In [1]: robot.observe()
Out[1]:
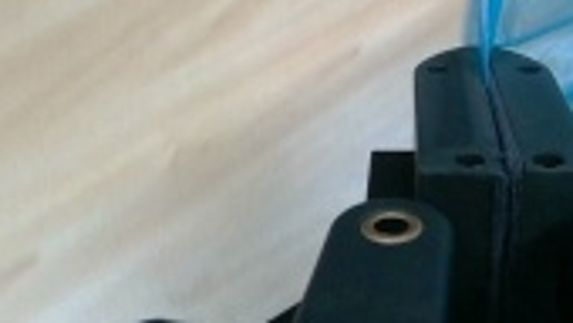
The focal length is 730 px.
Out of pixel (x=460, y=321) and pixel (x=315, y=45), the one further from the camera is pixel (x=315, y=45).
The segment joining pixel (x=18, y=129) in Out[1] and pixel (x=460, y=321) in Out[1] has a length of 31.0 centimeters.
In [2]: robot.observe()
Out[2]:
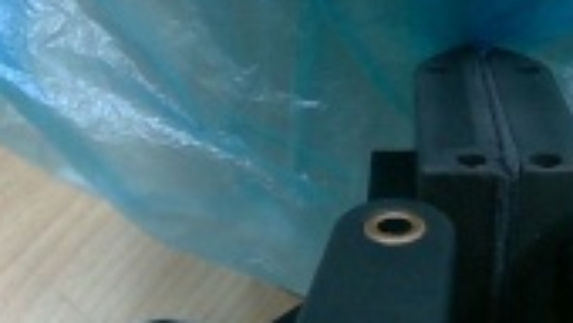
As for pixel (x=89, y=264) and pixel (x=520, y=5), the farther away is pixel (x=89, y=264).
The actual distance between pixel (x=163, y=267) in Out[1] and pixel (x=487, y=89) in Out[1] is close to 24.1 centimeters.
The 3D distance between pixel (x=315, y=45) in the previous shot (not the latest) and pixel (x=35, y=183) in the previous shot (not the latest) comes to 14.4 centimeters.
